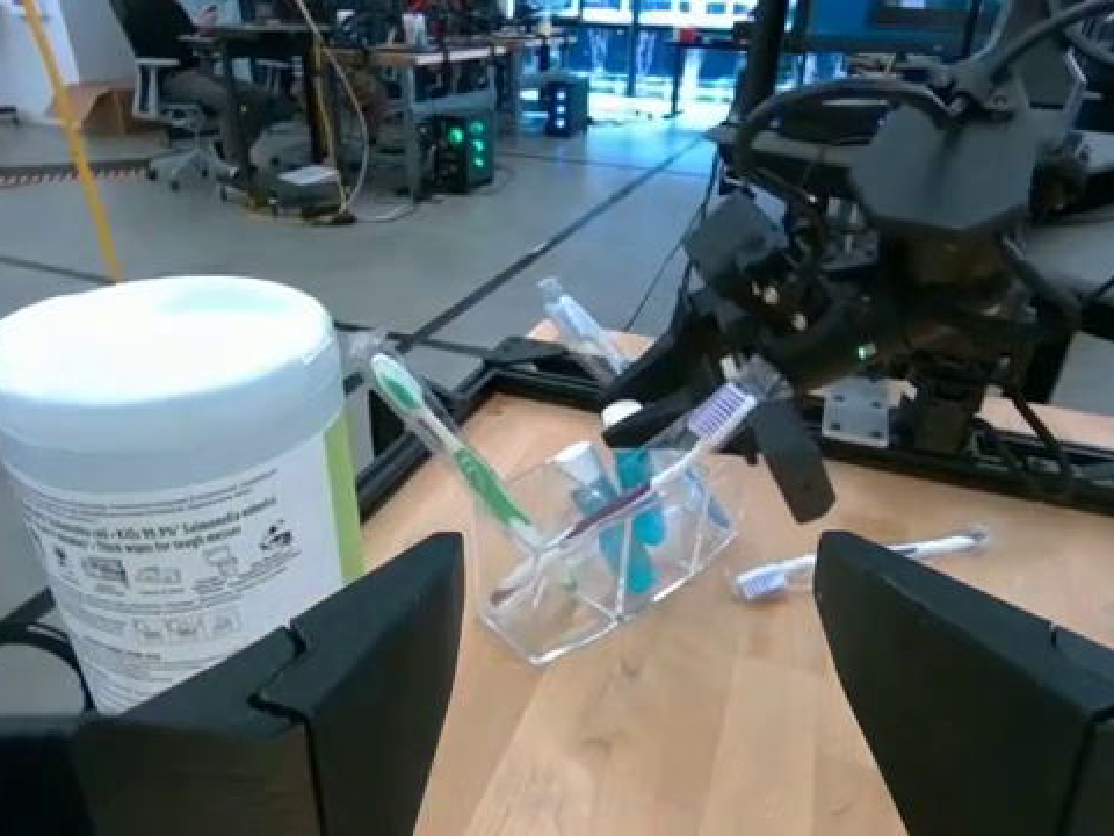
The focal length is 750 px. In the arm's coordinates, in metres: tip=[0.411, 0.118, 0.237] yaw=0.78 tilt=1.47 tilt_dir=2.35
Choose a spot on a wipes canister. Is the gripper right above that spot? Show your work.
Wipes canister: pixel (170, 498)
Spot straight below the gripper: below the picture
Offset right in the picture ≈ -0.123 m
Offset up in the picture ≈ 0.092 m
Picture right, in the arm's axes = (cos(yaw), sin(yaw)) = (cos(0.78), sin(0.78)) = (0.711, 0.703)
Picture up, in the arm's axes = (-sin(yaw), cos(yaw)) = (-0.703, 0.711)
Move = offset right * picture right + offset up * picture up = -0.123 * (0.711, 0.703) + 0.092 * (-0.703, 0.711) = (-0.152, -0.021) m
New position = tip + move = (0.411, 0.118) + (-0.152, -0.021) = (0.259, 0.097) m
Distance to move = sqrt((-0.152)^2 + (-0.021)^2) = 0.153 m
Lined up (within 0.02 m)? 0.153 >= 0.02, so no
